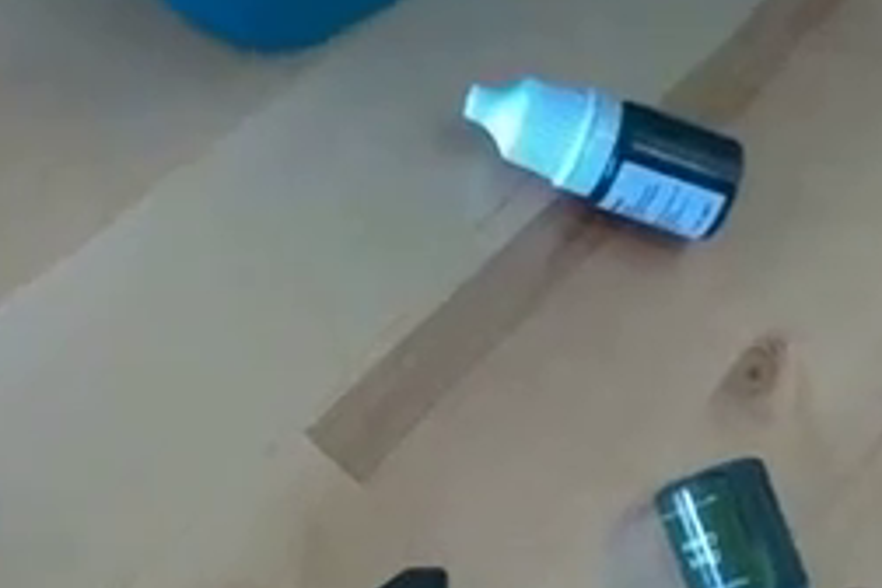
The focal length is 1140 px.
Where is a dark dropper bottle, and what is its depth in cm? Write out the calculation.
Position in the image: (614, 148)
Opposite edges: (463, 101), (736, 199)
Span in the image = √((736 - 463)² + (199 - 101)²) = 290 px
True span ≈ 4.9 cm
Distance = focal length · true span / span in the image = 1140 · 4.9 / 290 = 19.3 cm
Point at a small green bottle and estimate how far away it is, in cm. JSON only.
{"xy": [743, 575], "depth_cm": 17.7}
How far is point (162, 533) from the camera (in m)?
0.16
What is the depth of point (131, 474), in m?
0.17
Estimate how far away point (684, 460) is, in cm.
19.7
